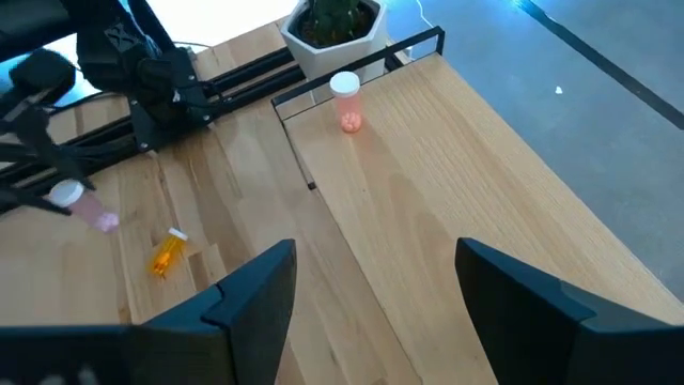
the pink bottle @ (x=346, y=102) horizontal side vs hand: Left
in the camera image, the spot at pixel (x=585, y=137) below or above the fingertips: Above
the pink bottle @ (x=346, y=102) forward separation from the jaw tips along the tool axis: 0.235 m
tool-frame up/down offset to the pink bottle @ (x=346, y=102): Up 0.021 m
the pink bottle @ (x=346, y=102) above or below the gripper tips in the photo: Above
